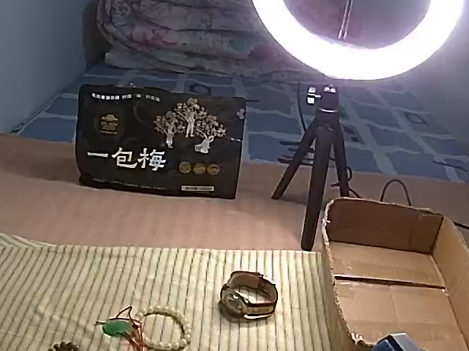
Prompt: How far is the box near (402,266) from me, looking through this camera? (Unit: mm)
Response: That's 538 millimetres.

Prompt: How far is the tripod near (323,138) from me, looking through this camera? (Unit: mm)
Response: That's 580 millimetres.

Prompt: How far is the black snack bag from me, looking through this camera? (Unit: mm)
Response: That's 666 millimetres.

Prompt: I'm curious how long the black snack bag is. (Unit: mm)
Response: I make the black snack bag about 229 millimetres.

